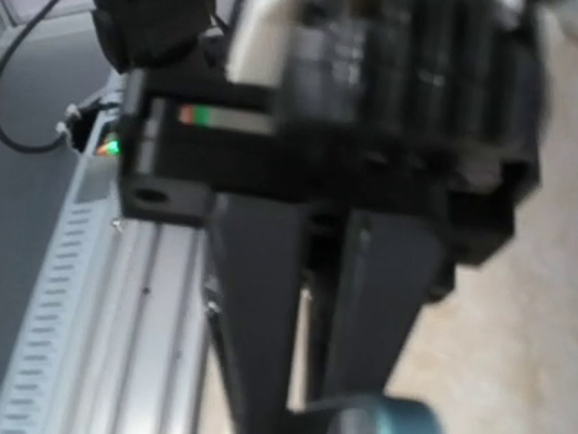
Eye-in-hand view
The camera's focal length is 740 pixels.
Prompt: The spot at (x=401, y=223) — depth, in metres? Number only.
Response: 0.157

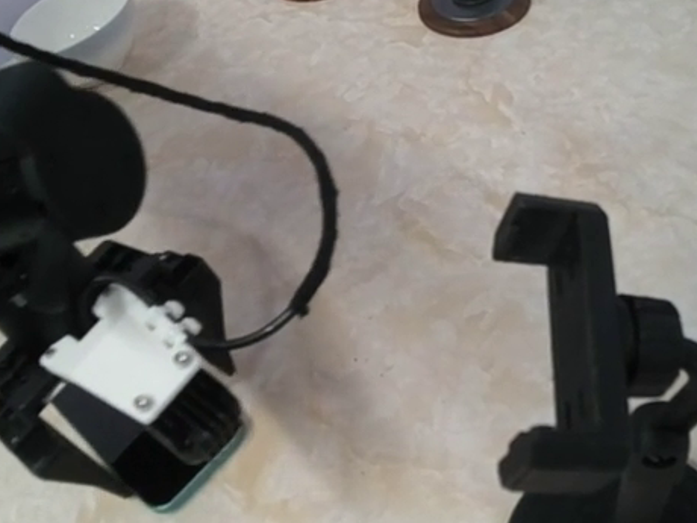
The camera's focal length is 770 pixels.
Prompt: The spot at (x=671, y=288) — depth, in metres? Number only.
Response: 0.420

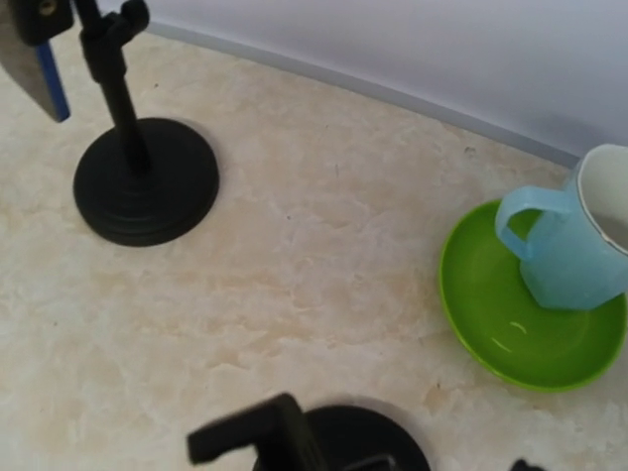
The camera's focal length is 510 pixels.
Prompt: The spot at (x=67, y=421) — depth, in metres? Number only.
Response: 0.293

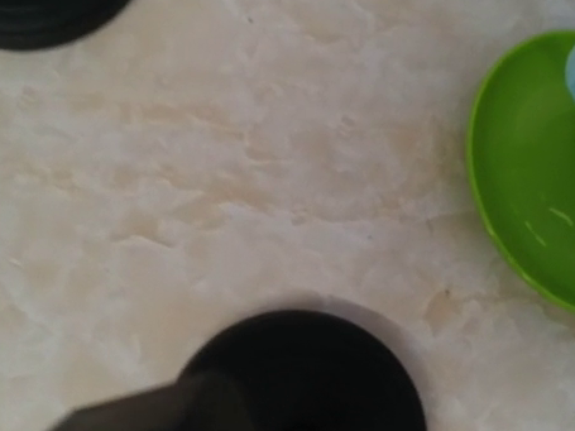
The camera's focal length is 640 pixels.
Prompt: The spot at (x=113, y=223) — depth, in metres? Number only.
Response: 0.277

